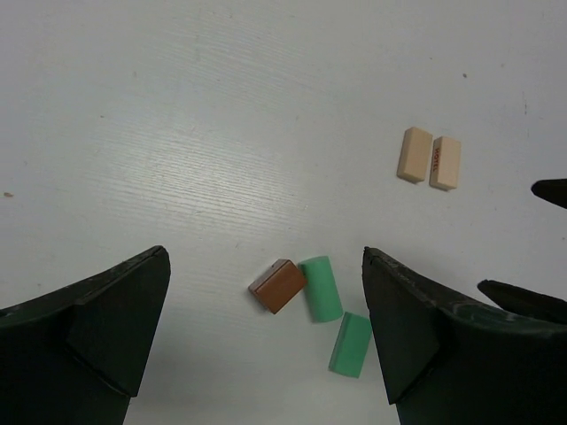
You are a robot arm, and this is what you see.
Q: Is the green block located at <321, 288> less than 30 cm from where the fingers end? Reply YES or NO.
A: YES
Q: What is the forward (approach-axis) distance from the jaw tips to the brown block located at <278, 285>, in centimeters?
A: 7.2 cm
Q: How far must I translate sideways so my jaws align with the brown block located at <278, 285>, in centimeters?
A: right 0.6 cm
